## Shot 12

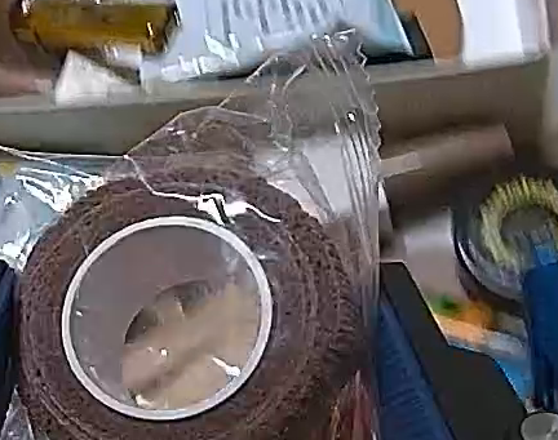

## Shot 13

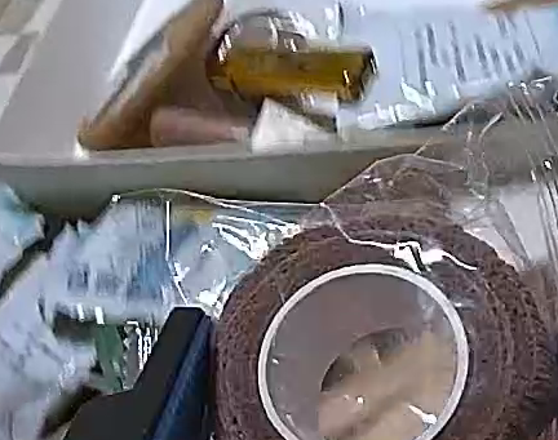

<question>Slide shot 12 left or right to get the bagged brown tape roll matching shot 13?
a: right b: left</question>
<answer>a: right</answer>
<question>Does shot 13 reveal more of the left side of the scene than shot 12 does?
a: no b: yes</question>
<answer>b: yes</answer>
